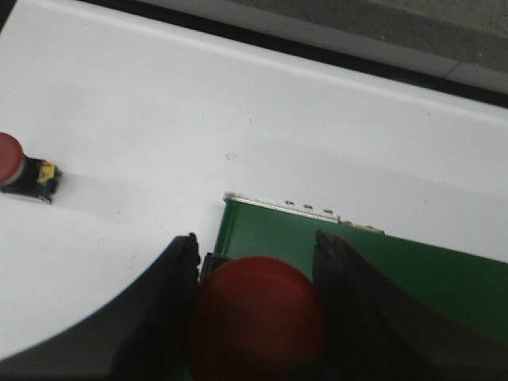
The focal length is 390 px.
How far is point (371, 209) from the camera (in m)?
0.349
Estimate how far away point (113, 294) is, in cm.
30.6
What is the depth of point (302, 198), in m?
0.345
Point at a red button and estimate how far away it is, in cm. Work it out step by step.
Position in the image: (17, 167)
Edges: (12, 136), (12, 181)
Size in the image = 181 - 136 = 45 px
Actual size: about 2.9 cm
Distance = focal length * actual size / size in the image = 390 * 2.9 / 45 = 25.1 cm
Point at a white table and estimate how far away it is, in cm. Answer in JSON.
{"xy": [238, 102], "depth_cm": 36.4}
